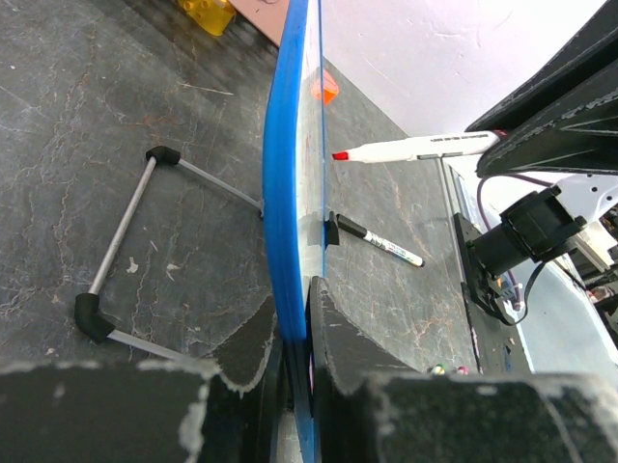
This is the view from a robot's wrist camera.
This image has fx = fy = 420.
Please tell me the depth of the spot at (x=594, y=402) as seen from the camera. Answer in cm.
Roughly 3.4 centimeters from the viewpoint.
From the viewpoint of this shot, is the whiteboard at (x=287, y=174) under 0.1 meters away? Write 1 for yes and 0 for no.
1
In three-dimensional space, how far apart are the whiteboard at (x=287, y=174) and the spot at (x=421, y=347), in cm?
35.7 centimeters or so.
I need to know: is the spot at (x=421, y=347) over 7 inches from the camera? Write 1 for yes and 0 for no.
1
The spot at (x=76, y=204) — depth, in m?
Estimated at 0.238 meters.
